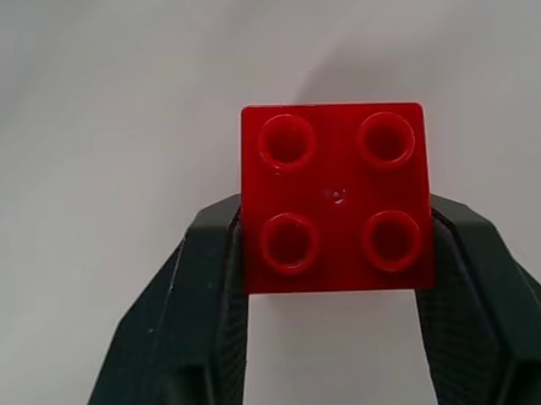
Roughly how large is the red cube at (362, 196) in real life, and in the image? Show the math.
Physical size: about 3.1 cm
Opposite edges: (241, 200), (429, 194)
Size in pixels = sqrt((429 - 241)^2 + (200 - 194)^2) = 188 px
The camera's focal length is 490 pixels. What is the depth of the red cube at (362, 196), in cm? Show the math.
Distance from the camera = focal length * physical size / size in pixels = 490 * 3.1 / 188 = 8.1 cm
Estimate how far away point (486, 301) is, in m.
0.06
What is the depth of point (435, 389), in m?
0.08
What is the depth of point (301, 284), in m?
0.08
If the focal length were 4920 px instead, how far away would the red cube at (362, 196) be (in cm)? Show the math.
Distance from the camera = focal length * physical size / size in pixels = 4920 * 3.1 / 188 = 81.1 cm
